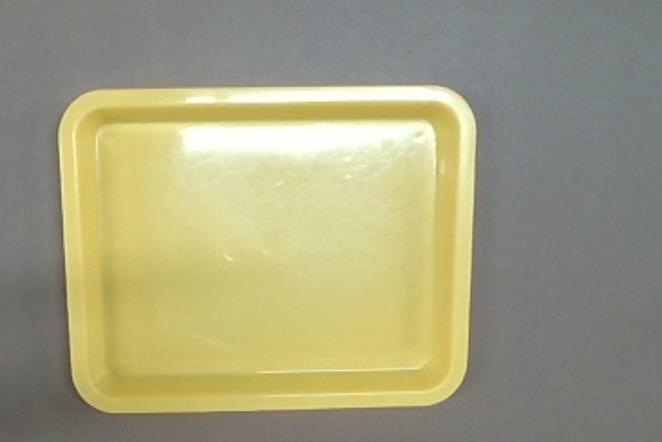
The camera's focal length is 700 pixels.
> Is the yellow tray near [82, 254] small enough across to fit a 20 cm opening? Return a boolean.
False
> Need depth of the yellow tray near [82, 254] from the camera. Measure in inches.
The camera sees the yellow tray near [82, 254] at a depth of 22.4 in.
